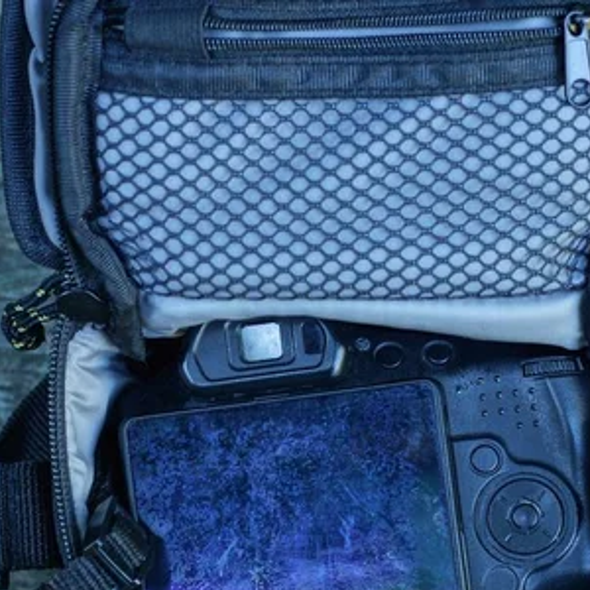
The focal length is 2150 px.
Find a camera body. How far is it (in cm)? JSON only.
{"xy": [480, 437], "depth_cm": 50.1}
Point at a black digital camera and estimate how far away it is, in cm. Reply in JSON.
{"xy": [362, 484], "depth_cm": 49.9}
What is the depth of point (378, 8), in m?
0.467
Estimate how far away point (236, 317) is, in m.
0.499
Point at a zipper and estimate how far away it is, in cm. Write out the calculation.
Location: (427, 38)
Opposite edges: (203, 30), (589, 42)
Apparent size = √((589 − 203)² + (42 − 30)²) = 386 px
Physical size ≈ 8.3 cm
Depth = focal length × physical size ÷ apparent size = 2150 × 8.3 ÷ 386 = 46.2 cm
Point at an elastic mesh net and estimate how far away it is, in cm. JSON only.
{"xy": [356, 193], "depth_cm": 47.4}
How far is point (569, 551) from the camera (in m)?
0.497
